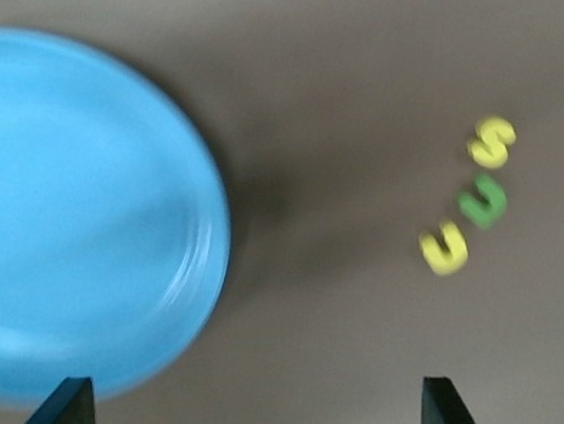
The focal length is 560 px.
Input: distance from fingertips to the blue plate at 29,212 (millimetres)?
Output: 177
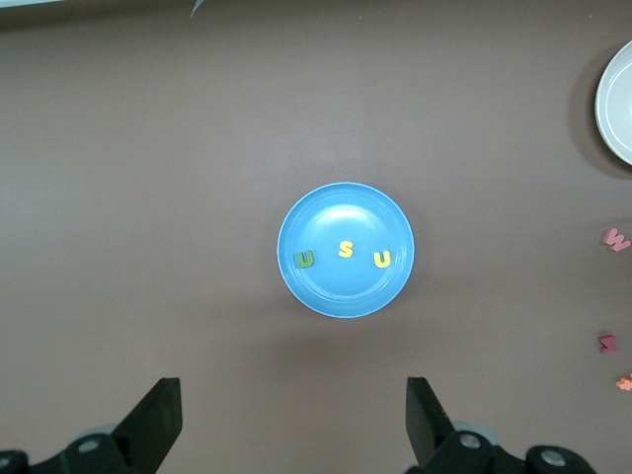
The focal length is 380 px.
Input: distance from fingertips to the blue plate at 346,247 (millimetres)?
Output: 412
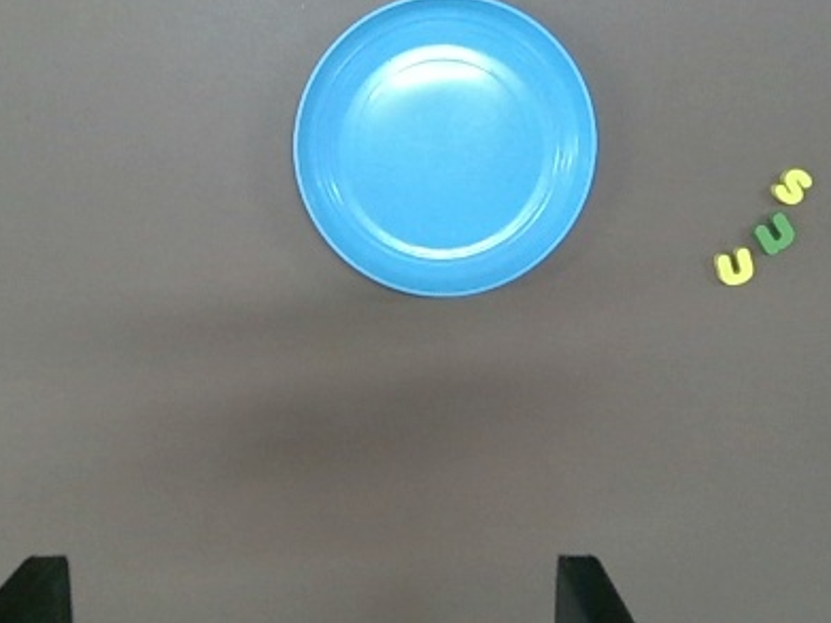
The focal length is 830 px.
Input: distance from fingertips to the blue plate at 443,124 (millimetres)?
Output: 423
